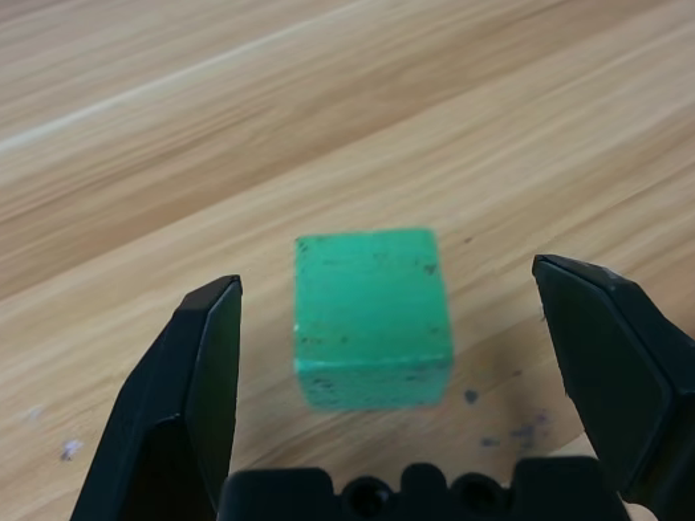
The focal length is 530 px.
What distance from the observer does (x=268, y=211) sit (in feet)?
0.67

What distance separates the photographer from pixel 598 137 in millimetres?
216

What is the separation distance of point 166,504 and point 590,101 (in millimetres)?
226

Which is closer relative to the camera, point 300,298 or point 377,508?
point 377,508

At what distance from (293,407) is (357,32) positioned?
19.1 cm

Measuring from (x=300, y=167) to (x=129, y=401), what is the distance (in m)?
0.15

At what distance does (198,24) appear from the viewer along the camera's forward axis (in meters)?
0.27

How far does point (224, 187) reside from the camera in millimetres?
213

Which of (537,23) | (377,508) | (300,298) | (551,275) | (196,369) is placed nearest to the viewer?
(377,508)

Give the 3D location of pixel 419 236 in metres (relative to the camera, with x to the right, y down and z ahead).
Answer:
(0.020, -0.007, 0.147)

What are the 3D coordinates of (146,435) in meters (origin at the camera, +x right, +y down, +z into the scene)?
(-0.028, 0.025, 0.072)

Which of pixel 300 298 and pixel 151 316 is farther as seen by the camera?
pixel 151 316

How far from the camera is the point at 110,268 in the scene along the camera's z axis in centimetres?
19.4

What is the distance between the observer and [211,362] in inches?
3.65

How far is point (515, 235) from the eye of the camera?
19.3cm

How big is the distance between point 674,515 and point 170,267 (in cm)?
16.6

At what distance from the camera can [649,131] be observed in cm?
21.6

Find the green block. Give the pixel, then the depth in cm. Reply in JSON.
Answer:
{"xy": [372, 306], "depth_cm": 13.6}
